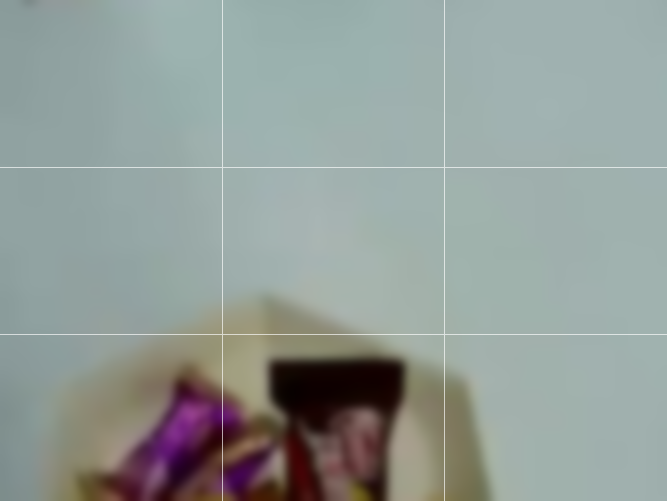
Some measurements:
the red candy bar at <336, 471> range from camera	10.9 centimeters.
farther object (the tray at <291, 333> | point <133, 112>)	Point <133, 112>.
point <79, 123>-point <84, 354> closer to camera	Point <84, 354>.
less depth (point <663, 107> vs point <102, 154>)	Point <102, 154>.
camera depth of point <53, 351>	28.5 centimeters.
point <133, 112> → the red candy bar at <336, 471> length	39.9 centimeters.
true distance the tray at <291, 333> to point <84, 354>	12.2 centimeters.
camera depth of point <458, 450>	24.2 centimeters.
